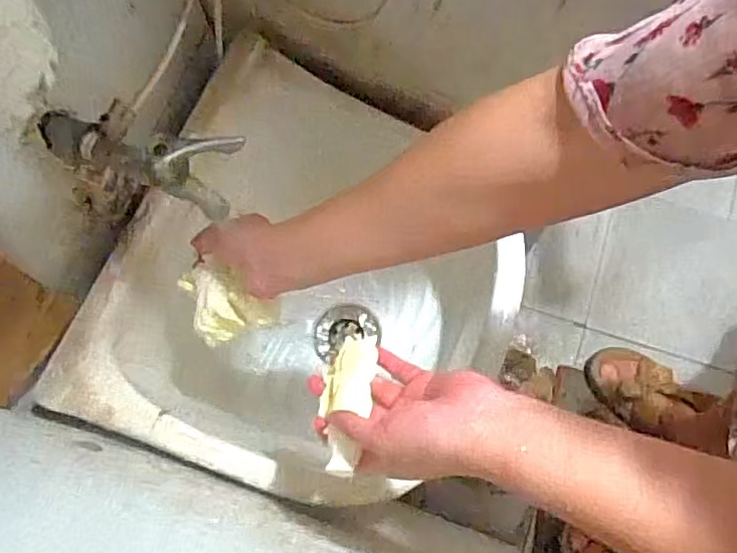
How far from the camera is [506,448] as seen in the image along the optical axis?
0.346 meters

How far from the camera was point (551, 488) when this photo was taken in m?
0.334

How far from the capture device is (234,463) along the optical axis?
1.923 feet

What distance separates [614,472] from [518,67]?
1.252 ft

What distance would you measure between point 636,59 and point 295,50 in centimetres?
43.4

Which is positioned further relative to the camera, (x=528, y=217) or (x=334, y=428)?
(x=334, y=428)

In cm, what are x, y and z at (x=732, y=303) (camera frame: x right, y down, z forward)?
(64.5, 4.7, 109.9)

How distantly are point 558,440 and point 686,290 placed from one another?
89.6cm

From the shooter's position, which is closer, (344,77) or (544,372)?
(344,77)

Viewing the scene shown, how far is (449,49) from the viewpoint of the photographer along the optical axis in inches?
22.80

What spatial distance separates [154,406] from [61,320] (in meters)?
0.118

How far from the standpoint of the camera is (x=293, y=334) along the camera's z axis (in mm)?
857

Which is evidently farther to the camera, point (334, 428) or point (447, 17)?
point (447, 17)

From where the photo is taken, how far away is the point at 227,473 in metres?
0.584

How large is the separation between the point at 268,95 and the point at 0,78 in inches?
16.24

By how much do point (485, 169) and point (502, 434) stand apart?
6.00 inches

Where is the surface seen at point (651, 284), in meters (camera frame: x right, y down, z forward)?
(0.507, 0.013, 1.107)

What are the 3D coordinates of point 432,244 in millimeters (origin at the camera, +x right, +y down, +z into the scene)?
(43, -21, 407)

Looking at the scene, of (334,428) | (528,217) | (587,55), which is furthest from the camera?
(334,428)

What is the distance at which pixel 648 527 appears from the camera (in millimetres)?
310

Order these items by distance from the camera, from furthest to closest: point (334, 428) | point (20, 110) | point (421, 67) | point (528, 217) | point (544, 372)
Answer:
point (544, 372) > point (421, 67) > point (334, 428) > point (528, 217) > point (20, 110)

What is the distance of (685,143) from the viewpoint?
27.8 centimetres

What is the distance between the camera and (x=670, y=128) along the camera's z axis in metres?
0.276
